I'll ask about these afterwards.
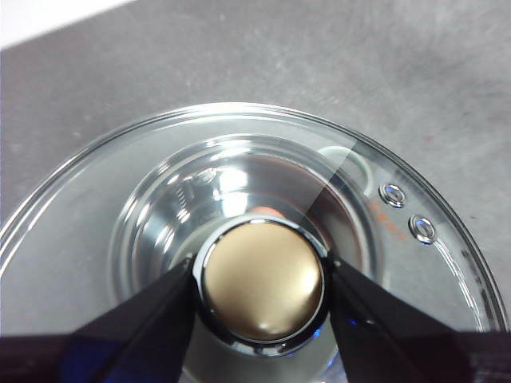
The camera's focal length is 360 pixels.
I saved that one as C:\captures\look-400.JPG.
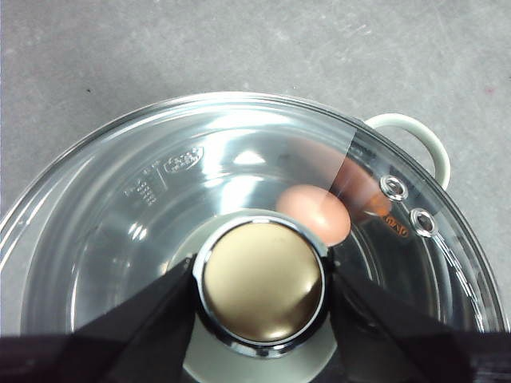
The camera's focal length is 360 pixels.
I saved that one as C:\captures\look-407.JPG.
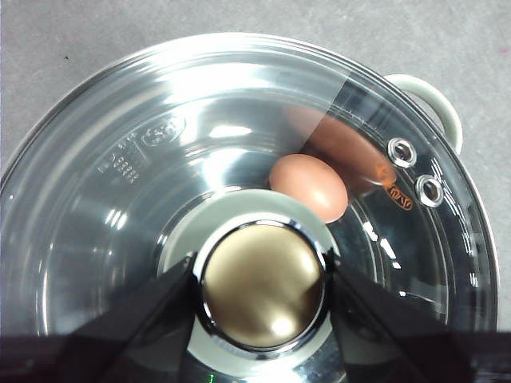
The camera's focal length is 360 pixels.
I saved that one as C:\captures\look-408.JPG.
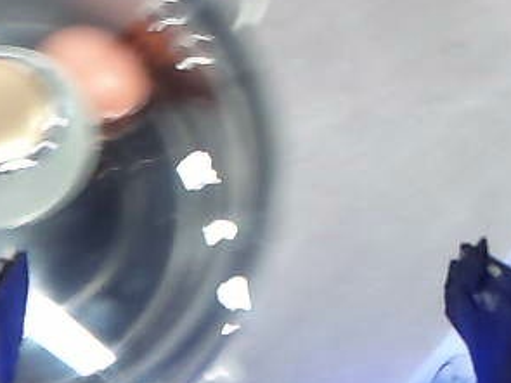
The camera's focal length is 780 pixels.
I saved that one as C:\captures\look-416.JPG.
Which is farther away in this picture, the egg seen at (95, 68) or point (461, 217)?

point (461, 217)

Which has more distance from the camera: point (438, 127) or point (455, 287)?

point (438, 127)

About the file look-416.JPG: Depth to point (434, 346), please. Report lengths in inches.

3.8 inches

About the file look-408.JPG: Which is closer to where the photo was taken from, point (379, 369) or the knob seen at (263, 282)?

point (379, 369)

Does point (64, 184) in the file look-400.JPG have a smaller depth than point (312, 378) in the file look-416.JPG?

yes

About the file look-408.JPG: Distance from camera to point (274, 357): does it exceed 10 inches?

no

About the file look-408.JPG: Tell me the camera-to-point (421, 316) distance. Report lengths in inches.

3.4 inches

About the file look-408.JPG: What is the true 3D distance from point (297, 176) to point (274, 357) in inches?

4.7 inches

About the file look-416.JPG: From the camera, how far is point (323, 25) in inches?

21.3 inches

